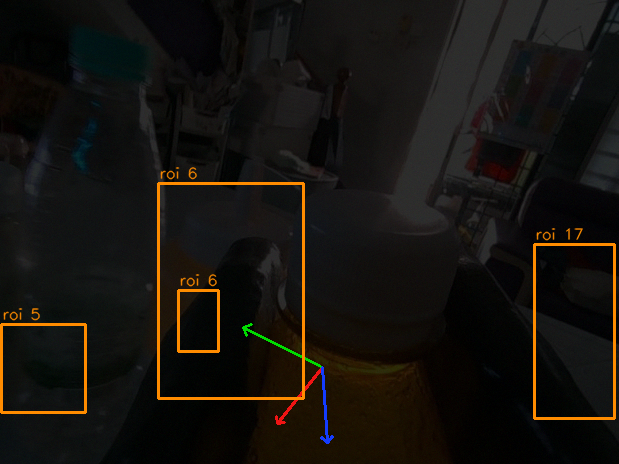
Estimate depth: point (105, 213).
162 millimetres.
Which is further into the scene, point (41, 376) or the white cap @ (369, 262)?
Point (41, 376).
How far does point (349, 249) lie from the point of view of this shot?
60 millimetres.
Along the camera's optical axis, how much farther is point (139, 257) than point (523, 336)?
114 millimetres.
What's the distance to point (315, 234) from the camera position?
63 millimetres.
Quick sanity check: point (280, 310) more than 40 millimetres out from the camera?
Yes.
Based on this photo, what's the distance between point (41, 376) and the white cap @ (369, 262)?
184 millimetres.
